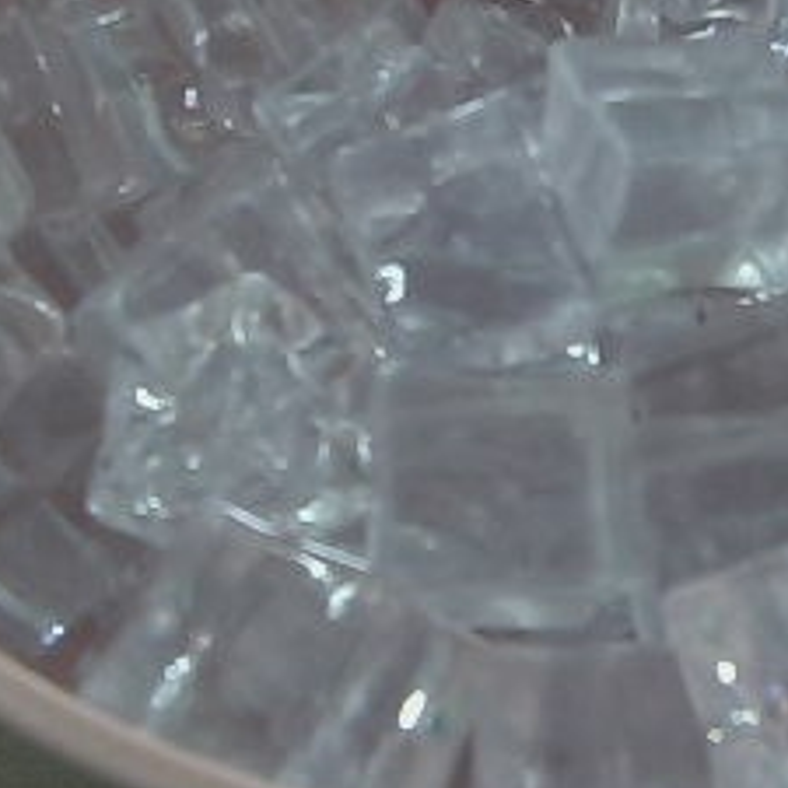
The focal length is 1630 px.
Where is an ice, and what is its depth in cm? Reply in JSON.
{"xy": [502, 474], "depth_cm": 14.9}
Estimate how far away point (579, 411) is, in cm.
15.4
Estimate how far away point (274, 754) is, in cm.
12.9
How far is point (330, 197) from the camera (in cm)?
16.9
